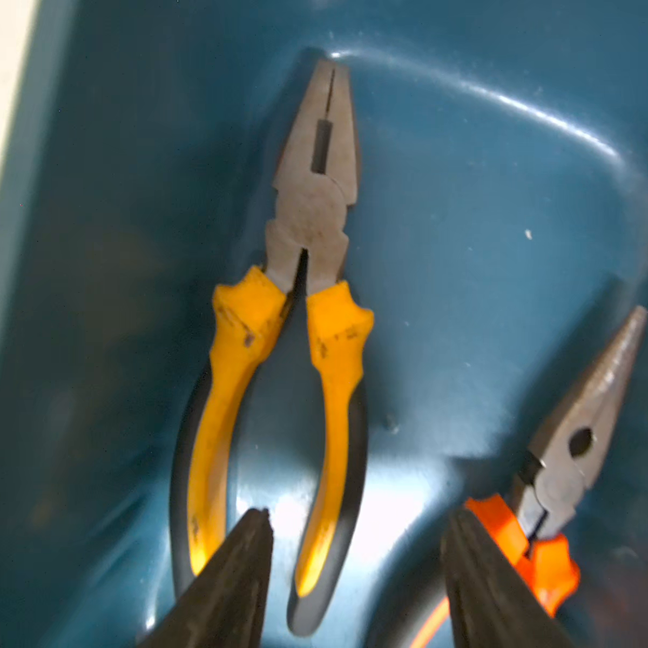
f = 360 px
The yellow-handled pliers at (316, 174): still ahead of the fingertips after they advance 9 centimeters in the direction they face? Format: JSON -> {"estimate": false}
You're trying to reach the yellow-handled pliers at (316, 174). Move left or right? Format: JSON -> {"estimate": "left"}
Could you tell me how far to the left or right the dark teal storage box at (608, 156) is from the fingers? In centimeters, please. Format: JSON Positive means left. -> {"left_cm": -8.3}
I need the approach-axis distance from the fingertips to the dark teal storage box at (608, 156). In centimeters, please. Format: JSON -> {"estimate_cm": 6.9}
